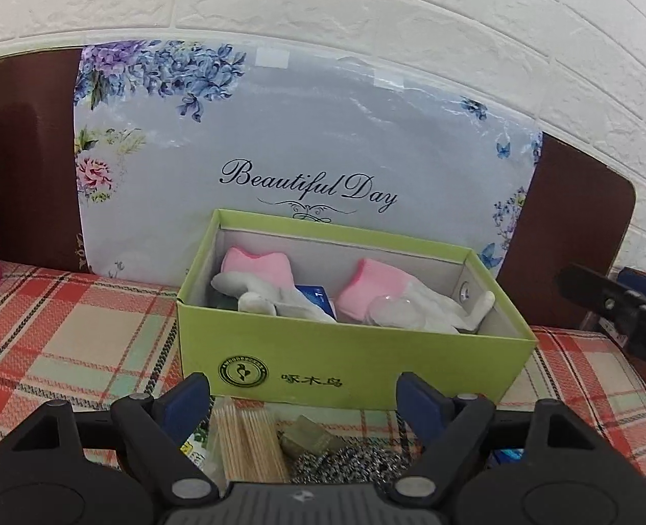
(1) Distance of point <331, 6> from the lens?
Solution: about 11.8 in
(2) Distance between point <117, 259> and point <286, 350> please
Solution: about 9.8 in
(3) Point <117, 259> or point <278, 53>, which one's closer?
Solution: point <278, 53>
(4) In terms of distance from the camera, by what margin does point <271, 407> exceed point <74, 438>?
Solution: about 8.4 in
(5) please estimate depth for point <126, 386>
Solution: about 10.2 in
(6) Point <286, 350> — depth?
Solution: about 9.9 in
